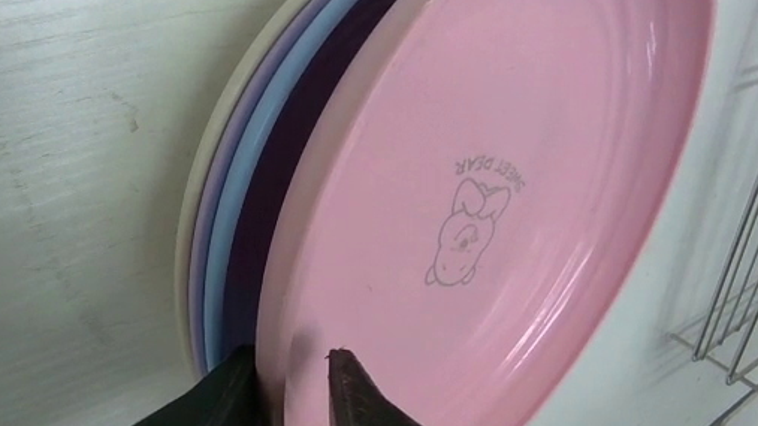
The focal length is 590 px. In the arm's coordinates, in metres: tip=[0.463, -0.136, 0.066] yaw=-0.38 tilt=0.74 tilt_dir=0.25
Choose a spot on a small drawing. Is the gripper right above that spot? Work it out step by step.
Small drawing: pixel (479, 207)
Spot straight below the gripper: (204, 291)
Gap right in the picture: about 0.096 m
Gap up in the picture: about 0.016 m
Picture right, in the arm's axes = (cos(yaw), sin(yaw)) = (cos(-0.38), sin(-0.38)) = (0.929, -0.371)
Picture up, in the arm's axes = (-sin(yaw), cos(yaw)) = (0.371, 0.929)
Move = gap right * picture right + gap up * picture up = 0.096 * (0.929, -0.371) + 0.016 * (0.371, 0.929) = (0.095, -0.021) m
New position = tip + move = (0.463, -0.136) + (0.095, -0.021) = (0.558, -0.157) m
Distance to move = sqrt(0.095^2 + (-0.021)^2) = 0.097 m
Lined up (within 0.02 m)? 0.097 >= 0.02, so no
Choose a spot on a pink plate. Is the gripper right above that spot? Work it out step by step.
Pink plate: pixel (489, 163)
Spot straight below the gripper: (204, 291)
Gap right in the picture: about 0.099 m
Gap up in the picture: about 0.031 m
Picture right, in the arm's axes = (cos(yaw), sin(yaw)) = (cos(-0.38), sin(-0.38)) = (0.929, -0.371)
Picture up, in the arm's axes = (-sin(yaw), cos(yaw)) = (0.371, 0.929)
Move = gap right * picture right + gap up * picture up = 0.099 * (0.929, -0.371) + 0.031 * (0.371, 0.929) = (0.103, -0.008) m
New position = tip + move = (0.463, -0.136) + (0.103, -0.008) = (0.566, -0.144) m
Distance to move = sqrt(0.103^2 + (-0.008)^2) = 0.103 m
Lined up (within 0.02 m)? 0.103 >= 0.02, so no
